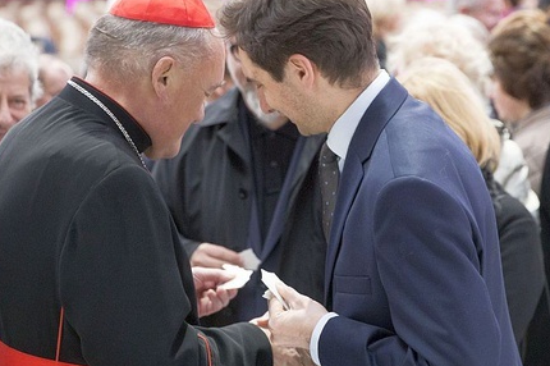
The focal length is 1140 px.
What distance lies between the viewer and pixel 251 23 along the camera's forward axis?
5.84ft

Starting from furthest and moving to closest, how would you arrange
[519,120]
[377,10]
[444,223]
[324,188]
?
[377,10] > [519,120] > [324,188] > [444,223]

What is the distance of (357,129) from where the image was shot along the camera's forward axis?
1797 millimetres

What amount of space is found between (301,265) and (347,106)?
873mm

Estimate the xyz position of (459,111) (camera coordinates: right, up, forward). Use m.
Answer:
(0.42, 0.16, 2.55)

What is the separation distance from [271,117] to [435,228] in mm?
1315

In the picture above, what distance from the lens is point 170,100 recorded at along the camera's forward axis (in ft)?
6.13

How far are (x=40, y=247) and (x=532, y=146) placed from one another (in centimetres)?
212

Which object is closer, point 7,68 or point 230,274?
point 230,274

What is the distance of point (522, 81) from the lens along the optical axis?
3.67 meters

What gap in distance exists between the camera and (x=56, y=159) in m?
1.76

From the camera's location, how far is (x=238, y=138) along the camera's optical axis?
2.89 meters

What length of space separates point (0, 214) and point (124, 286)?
25cm

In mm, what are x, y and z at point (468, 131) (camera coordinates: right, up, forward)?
(433, 116, 2525)

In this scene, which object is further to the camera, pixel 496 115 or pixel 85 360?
pixel 496 115

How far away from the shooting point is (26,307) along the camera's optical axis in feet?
5.87

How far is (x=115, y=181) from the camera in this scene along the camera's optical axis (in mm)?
1722

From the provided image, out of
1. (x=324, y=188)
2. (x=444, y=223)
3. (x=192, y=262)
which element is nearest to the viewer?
(x=444, y=223)

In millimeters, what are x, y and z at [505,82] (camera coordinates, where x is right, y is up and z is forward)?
(761, 332, 3716)

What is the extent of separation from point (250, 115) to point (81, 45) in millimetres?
9835

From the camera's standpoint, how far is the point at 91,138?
1.78 m

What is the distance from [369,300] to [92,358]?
1.40 feet
